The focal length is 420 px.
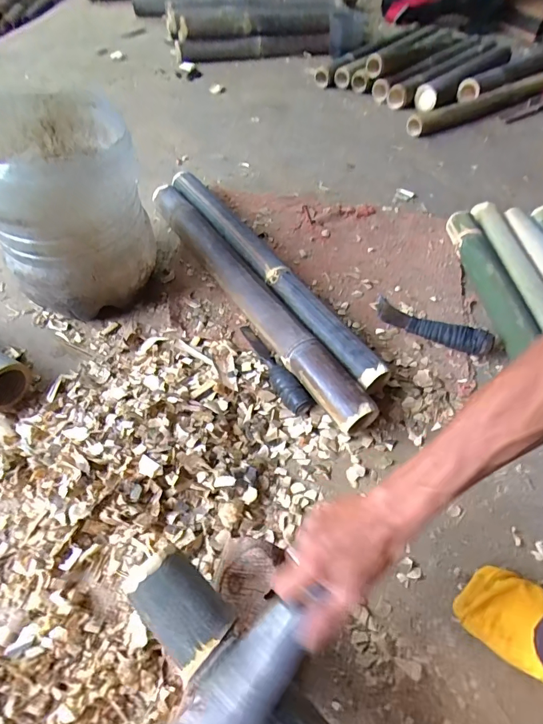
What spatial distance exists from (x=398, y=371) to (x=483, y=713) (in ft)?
1.389

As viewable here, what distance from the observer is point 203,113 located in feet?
4.176

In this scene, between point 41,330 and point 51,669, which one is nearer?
point 51,669

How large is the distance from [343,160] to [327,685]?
123.5cm

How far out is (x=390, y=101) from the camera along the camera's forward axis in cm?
126.7

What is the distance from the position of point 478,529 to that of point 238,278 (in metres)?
0.506

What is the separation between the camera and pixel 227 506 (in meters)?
0.526

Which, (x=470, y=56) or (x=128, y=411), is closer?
(x=128, y=411)

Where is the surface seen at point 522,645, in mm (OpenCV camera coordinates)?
(260, 293, 434)

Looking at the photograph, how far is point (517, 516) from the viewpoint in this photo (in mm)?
546

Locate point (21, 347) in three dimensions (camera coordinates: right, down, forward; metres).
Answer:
(-0.405, -0.023, 0.680)

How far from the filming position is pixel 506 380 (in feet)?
1.104

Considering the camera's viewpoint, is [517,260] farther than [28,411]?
Yes

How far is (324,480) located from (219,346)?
27.2 cm

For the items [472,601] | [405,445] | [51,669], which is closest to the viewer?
[51,669]

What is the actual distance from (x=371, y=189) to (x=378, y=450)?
0.684 m

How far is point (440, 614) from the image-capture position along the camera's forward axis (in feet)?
1.583

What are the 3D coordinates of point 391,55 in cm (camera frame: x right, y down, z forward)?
(38.3, -97.4, 133.5)

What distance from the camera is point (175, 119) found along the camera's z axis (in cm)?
119.4

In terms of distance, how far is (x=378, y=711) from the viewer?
42.8 cm

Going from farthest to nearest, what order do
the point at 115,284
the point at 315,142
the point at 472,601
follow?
the point at 315,142 > the point at 115,284 > the point at 472,601

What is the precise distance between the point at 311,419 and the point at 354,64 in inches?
49.95

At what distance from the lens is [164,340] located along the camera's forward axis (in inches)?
27.38
